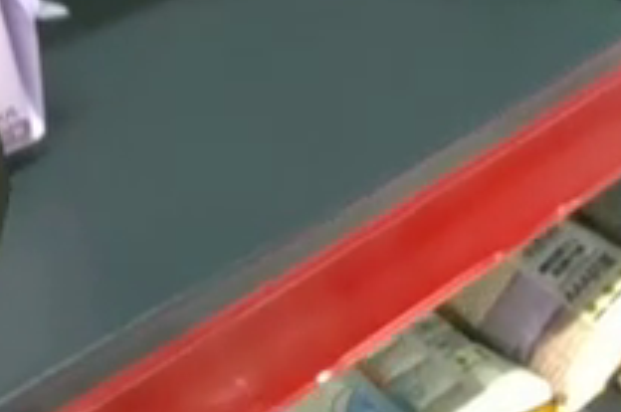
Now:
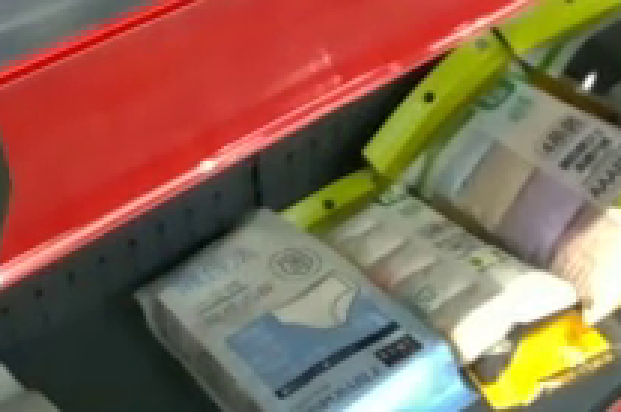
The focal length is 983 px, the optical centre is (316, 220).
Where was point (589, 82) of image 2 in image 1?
hidden
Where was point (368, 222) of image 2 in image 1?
hidden
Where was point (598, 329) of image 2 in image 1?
out of view
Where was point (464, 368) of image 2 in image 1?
out of view
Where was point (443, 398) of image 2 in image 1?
out of view
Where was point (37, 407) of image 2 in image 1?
out of view
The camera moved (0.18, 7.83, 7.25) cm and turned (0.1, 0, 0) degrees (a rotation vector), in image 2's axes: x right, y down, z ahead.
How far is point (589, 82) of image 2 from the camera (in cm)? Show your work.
Same point in image 1: hidden, so can't triangulate
Depth ~ 74.7 cm
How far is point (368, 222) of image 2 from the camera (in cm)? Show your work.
Same point in image 1: hidden, so can't triangulate
Depth ~ 73.1 cm
